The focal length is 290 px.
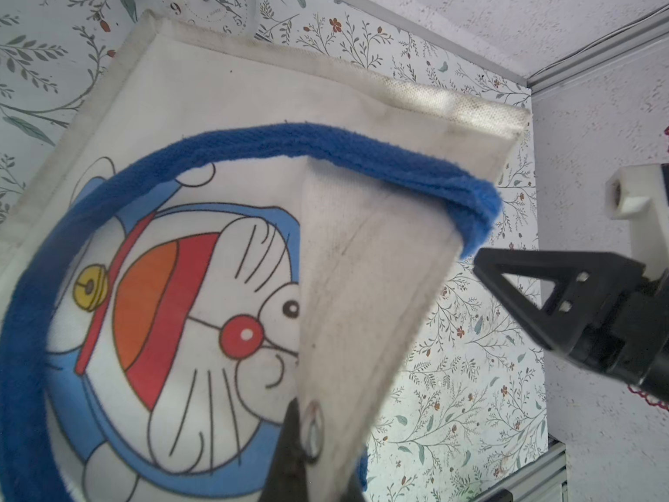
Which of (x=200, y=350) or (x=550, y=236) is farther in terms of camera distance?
(x=550, y=236)

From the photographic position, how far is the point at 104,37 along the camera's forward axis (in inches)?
10.13

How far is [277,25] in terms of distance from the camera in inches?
13.41

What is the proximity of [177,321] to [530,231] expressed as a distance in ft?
2.216

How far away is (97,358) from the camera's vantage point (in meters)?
0.125

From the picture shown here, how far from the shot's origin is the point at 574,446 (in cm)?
66.6

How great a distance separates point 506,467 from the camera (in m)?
0.549

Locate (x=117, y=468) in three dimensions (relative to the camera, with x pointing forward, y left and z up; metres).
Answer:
(0.111, 0.087, -0.082)

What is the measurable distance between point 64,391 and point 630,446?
0.875 metres

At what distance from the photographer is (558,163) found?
0.680m

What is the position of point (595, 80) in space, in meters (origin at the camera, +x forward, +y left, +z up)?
(0.625, -0.523, 0.321)

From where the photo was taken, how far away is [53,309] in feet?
0.450

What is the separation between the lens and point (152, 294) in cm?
13.3

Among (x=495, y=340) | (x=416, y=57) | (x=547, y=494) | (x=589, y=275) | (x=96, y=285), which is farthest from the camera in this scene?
(x=547, y=494)

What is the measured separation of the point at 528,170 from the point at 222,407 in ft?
2.321

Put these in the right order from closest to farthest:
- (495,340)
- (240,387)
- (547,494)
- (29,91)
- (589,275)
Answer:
1. (240,387)
2. (589,275)
3. (29,91)
4. (495,340)
5. (547,494)

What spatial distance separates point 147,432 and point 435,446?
465 millimetres

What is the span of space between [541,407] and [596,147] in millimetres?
499

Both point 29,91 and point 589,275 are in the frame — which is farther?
point 29,91

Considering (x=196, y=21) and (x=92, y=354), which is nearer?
(x=92, y=354)

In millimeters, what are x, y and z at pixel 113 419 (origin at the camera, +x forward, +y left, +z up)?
(117, 93, -66)

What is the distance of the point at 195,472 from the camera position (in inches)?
4.18

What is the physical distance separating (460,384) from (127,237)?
512 mm
